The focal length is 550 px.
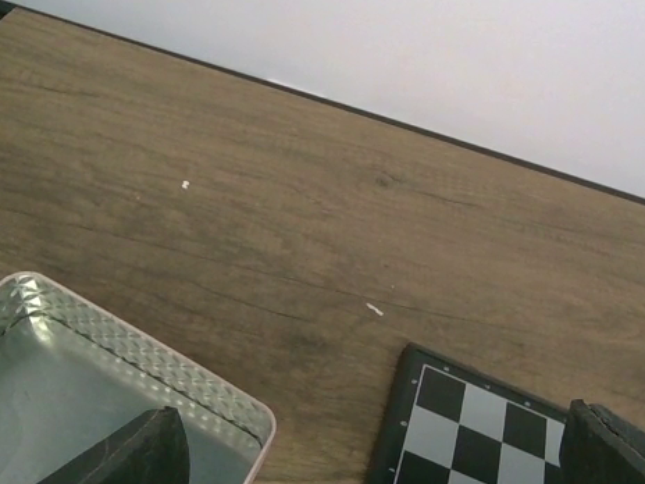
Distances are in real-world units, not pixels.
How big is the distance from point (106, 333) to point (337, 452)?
0.510 ft

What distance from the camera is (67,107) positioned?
0.474 meters

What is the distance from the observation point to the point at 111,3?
55.5 cm

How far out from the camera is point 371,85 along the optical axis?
1.896ft

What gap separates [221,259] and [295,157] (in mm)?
138

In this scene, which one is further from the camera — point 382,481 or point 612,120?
point 612,120

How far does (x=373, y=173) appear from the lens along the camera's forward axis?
51.6cm

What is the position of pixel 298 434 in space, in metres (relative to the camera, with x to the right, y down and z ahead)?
(-0.015, 0.120, 0.342)

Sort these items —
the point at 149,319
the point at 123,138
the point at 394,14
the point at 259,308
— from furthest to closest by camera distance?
the point at 394,14
the point at 123,138
the point at 259,308
the point at 149,319

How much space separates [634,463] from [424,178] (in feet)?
1.563

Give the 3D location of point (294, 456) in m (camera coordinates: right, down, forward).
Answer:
(-0.017, 0.130, 0.333)

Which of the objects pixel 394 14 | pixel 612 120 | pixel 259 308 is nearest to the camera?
pixel 259 308

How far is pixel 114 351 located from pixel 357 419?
15.7 centimetres

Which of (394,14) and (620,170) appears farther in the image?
(620,170)

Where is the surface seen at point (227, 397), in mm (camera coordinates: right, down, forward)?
(-53, 87, 311)

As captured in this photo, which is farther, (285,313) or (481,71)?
(481,71)

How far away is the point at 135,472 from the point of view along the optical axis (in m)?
0.078

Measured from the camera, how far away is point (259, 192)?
0.465m

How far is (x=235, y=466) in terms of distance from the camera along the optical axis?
0.322 meters

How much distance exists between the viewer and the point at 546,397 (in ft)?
1.313

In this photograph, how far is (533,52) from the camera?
52.3cm

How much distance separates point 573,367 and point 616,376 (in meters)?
0.041

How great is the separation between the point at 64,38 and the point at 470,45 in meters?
0.388
